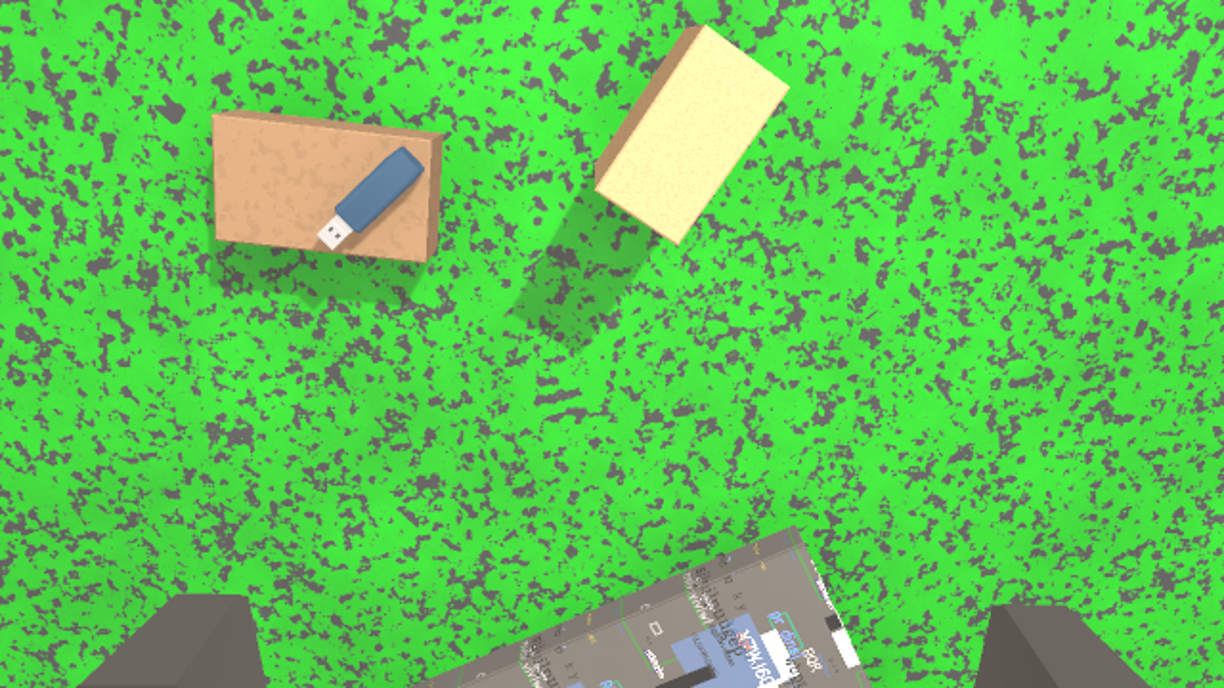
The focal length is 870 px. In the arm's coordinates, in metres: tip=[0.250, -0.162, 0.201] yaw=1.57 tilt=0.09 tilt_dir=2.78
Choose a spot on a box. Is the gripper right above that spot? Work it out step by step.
Box: pixel (687, 132)
Spot straight below the gripper: (601, 192)
Offset right in the image ≈ 0.028 m
Offset up in the image ≈ 0.031 m
Image right, in the arm's axes = (cos(yaw), sin(yaw)) = (cos(1.57), sin(1.57)) = (0.001, 1.000)
Image up, in the arm's axes = (-sin(yaw), cos(yaw)) = (-1.000, 0.001)
Move = offset right * image right + offset up * image up = 0.028 * (0.001, 1.000) + 0.031 * (-1.000, 0.001) = (-0.031, 0.028) m
Goal = tip + move = (0.250, -0.162) + (-0.031, 0.028) = (0.219, -0.134) m
Length of the move = sqrt((-0.031)^2 + 0.028^2) = 0.042 m
Lined up (within 0.02 m)? 0.042 >= 0.02, so no
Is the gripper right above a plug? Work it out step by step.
Plug: pixel (371, 195)
Spot straight below the gripper: (601, 192)
Offset right in the image ≈ -0.085 m
Offset up in the image ≈ 0.005 m
Image right, in the arm's axes = (cos(yaw), sin(yaw)) = (cos(1.57), sin(1.57)) = (0.001, 1.000)
Image up, in the arm's axes = (-sin(yaw), cos(yaw)) = (-1.000, 0.001)
Move = offset right * image right + offset up * image up = -0.085 * (0.001, 1.000) + 0.005 * (-1.000, 0.001) = (-0.005, -0.085) m
Goal = tip + move = (0.250, -0.162) + (-0.005, -0.085) = (0.245, -0.247) m
Length of the move = sqrt((-0.005)^2 + (-0.085)^2) = 0.085 m
Lined up (within 0.02 m)? 0.085 >= 0.02, so no
